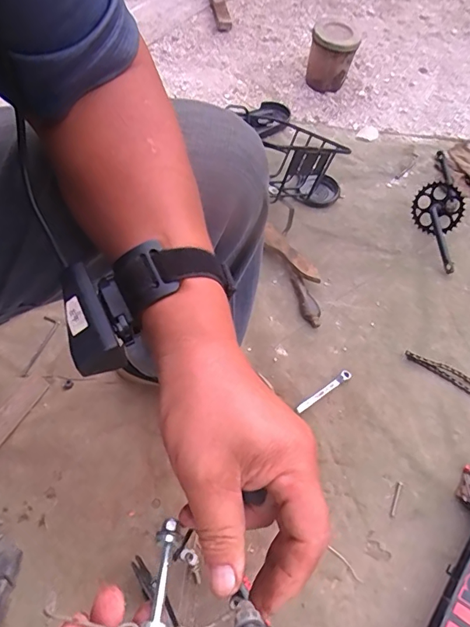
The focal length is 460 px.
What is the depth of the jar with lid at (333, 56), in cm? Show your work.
Endpoints: (343, 23), (314, 90)
Physical size ~ 20.4 cm
Size in the image = sqrt((343 - 314)**2 + (90 - 23)**2) = 73 px
Depth = focal length * physical size / size in the image = 460 * 20.4 / 73 = 128.5 cm
